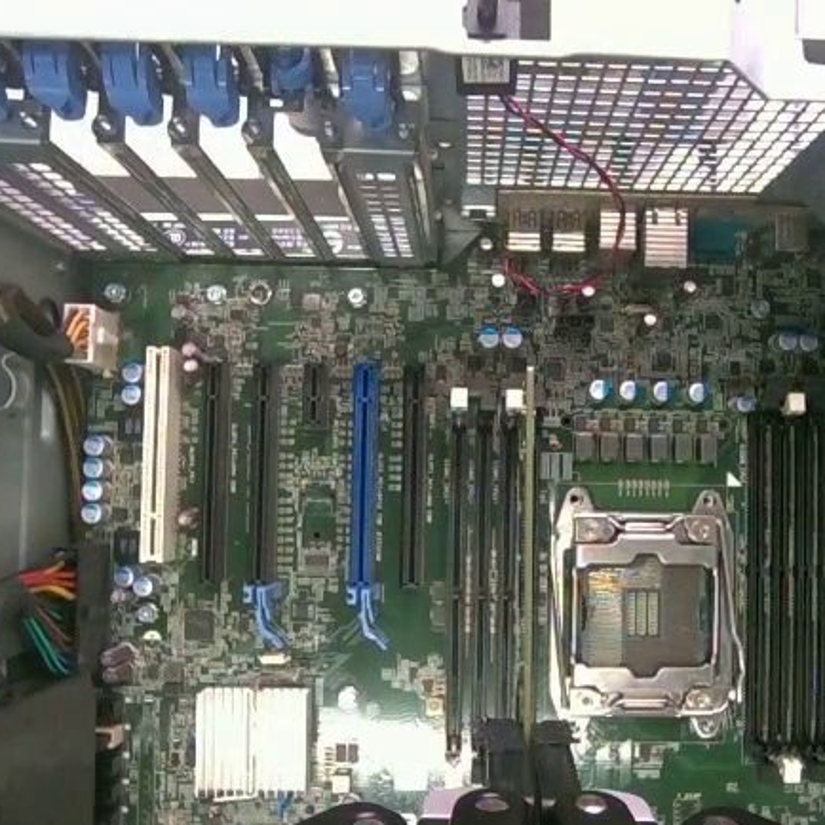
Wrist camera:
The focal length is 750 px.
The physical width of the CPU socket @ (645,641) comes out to 3.1 inches.
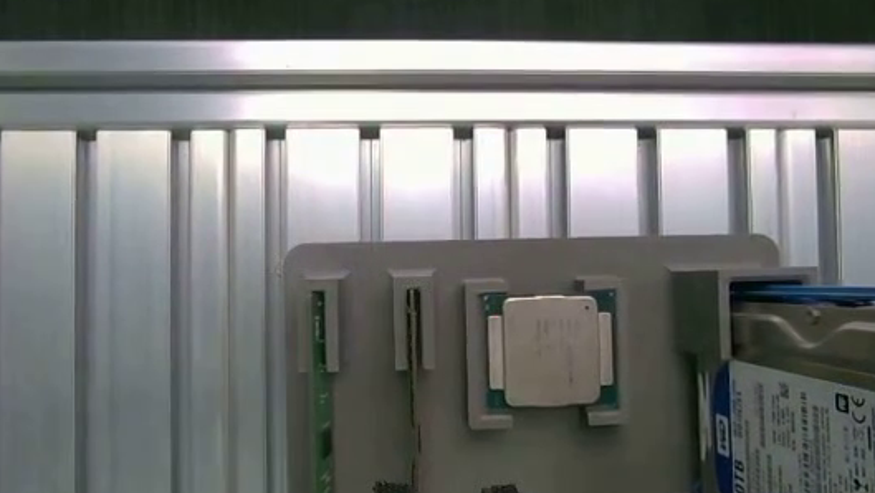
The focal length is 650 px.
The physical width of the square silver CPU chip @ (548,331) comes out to 1.5 inches.
